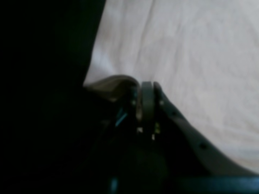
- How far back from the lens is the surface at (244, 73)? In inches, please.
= 8.7
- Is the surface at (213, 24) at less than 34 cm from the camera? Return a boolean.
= True
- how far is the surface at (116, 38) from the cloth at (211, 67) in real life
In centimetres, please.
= 13.9
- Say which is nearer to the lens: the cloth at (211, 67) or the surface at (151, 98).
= surface at (151, 98)
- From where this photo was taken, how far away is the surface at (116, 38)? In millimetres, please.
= 171
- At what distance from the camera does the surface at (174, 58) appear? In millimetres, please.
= 188
